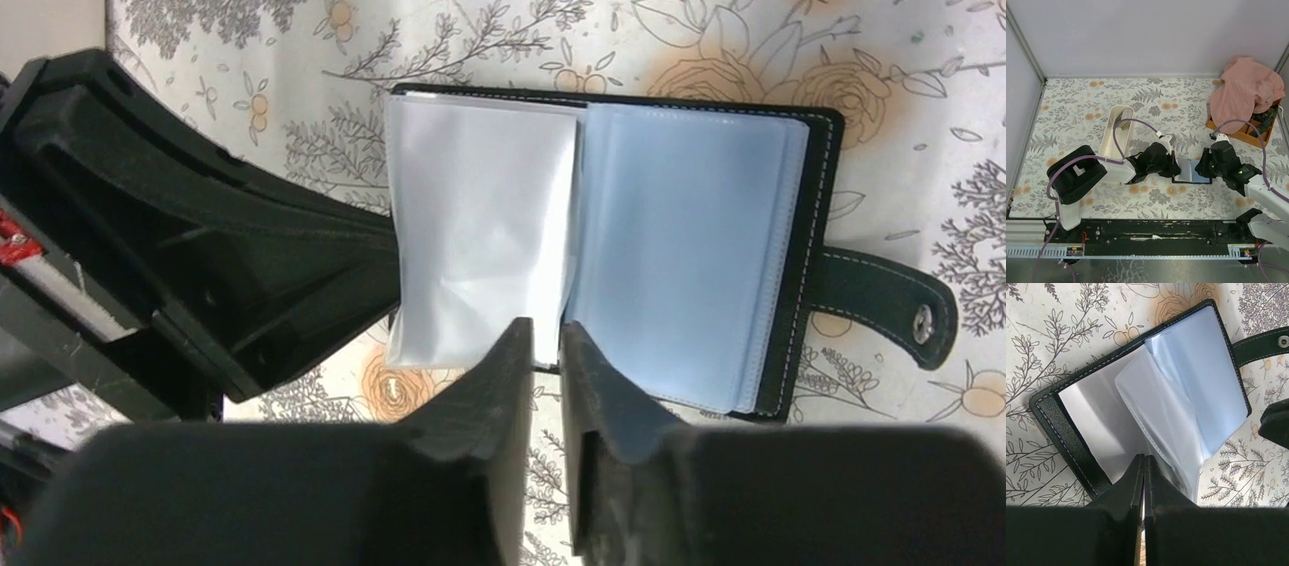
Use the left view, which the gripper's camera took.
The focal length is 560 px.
Query: If the gripper were to line up with the snap strap at <888, 311>, would it shift left or right?
Result: Right
Query: How far forward, along the gripper's axis, is the snap strap at <888, 311> from the tips of the jaws?
Result: 1.1 cm
